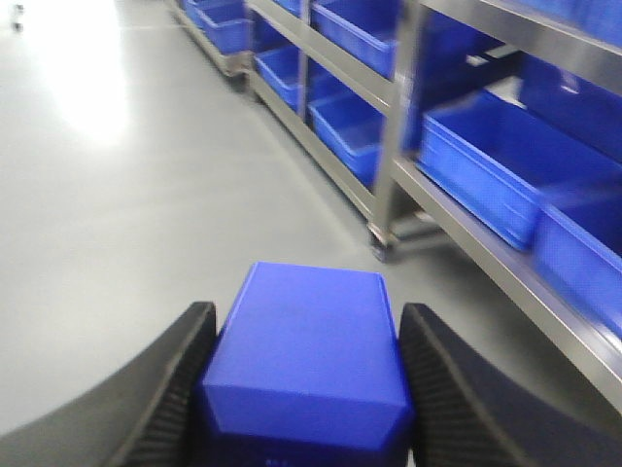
How far back from the lens is the surface at column 191, row 155 (metres)? Answer: 2.14
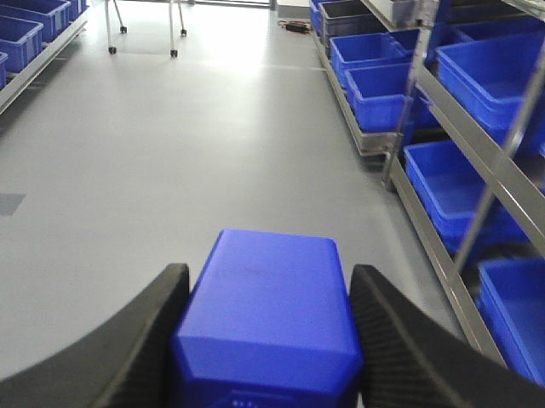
How far back from the lens is the surface at column 513, row 282 (metres)? Answer: 1.15
